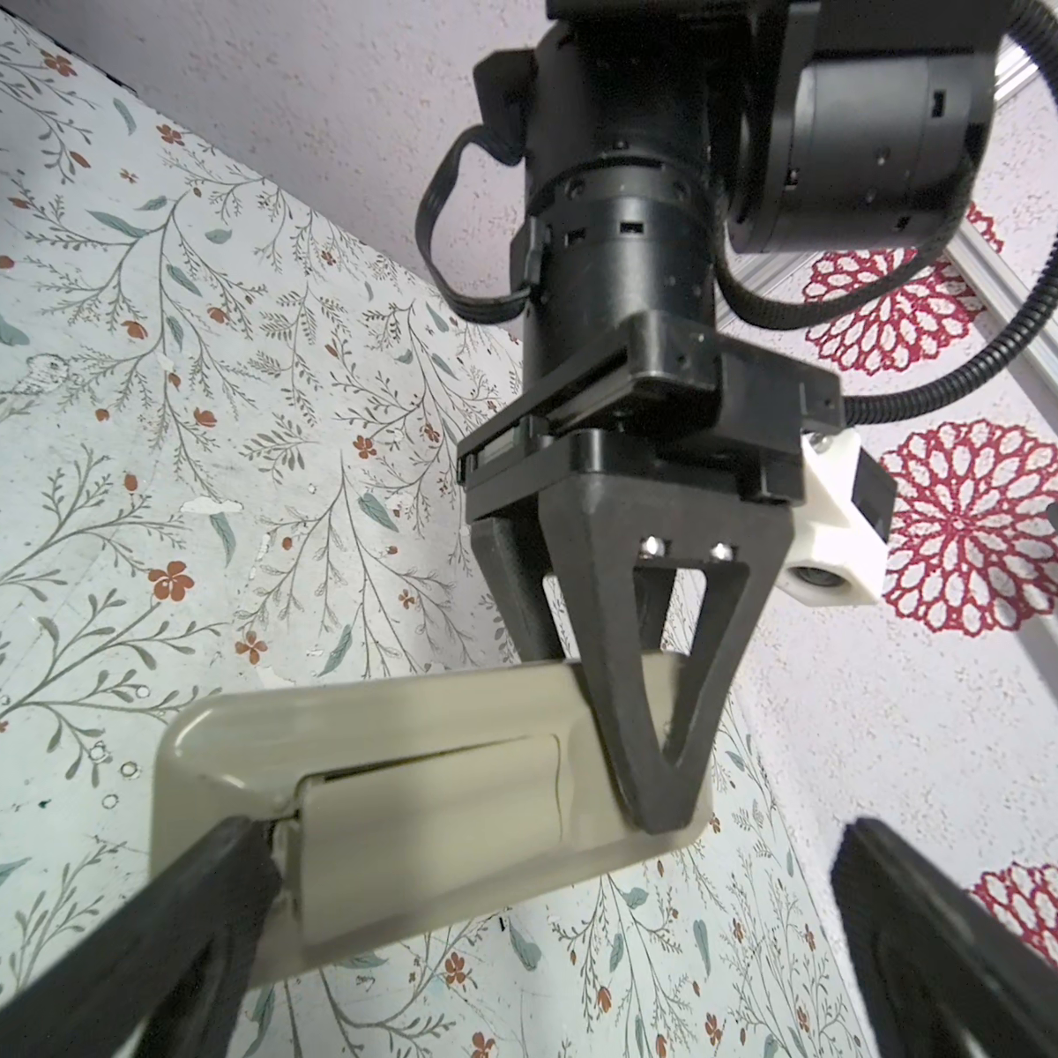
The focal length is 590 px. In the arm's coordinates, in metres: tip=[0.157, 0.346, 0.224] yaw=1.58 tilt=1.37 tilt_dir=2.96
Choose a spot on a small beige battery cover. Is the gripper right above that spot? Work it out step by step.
Small beige battery cover: pixel (435, 787)
Spot straight below the gripper: (406, 913)
Offset right in the image ≈ -0.005 m (as if seen from straight overhead; perspective puts the point's pixel right of the landing spot)
Offset up in the image ≈ 0.018 m
Image right, in the arm's axes = (cos(yaw), sin(yaw)) = (cos(1.58), sin(1.58)) = (-0.009, 1.000)
Image up, in the arm's axes = (-sin(yaw), cos(yaw)) = (-1.000, -0.009)
Move = offset right × image right + offset up × image up = -0.005 × (-0.009, 1.000) + 0.018 × (-1.000, -0.009) = (-0.018, -0.005) m
Target = tip + move = (0.157, 0.346) + (-0.018, -0.005) = (0.139, 0.341) m
Distance to move = √((-0.018)² + (-0.005)²) = 0.019 m
Lined up (within 0.02 m)? 0.019 < 0.02, so yes
